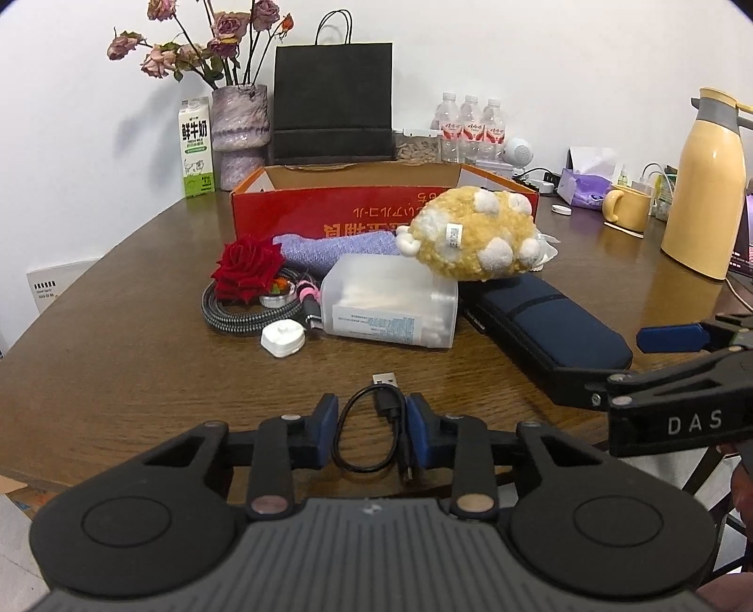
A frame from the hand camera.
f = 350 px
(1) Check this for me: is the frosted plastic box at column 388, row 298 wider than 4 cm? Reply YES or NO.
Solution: YES
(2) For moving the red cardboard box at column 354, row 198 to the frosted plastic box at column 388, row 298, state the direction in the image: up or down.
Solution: down
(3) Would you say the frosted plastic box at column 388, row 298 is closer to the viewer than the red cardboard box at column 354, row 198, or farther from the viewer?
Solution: closer
